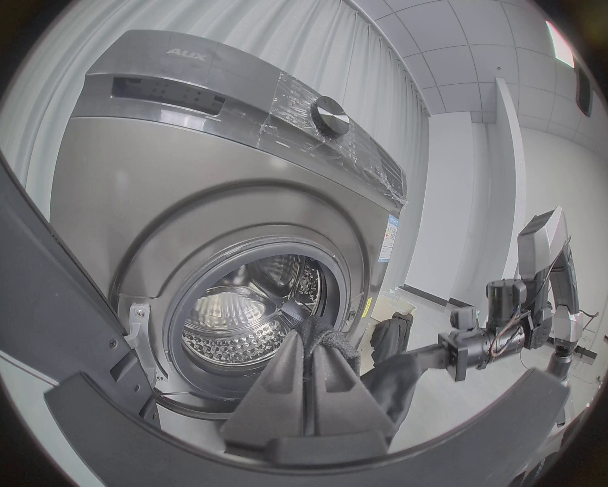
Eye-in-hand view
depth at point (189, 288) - 6.0 inches
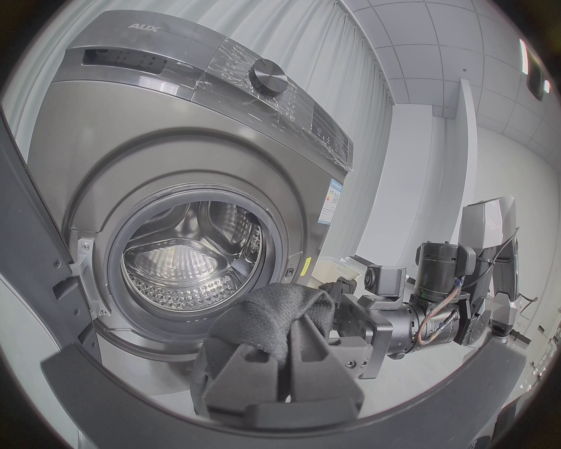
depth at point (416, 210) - 67.8 inches
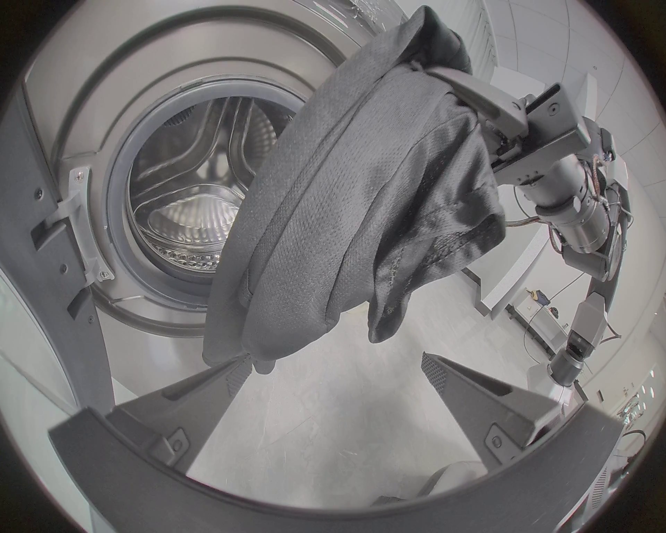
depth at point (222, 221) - 17.9 inches
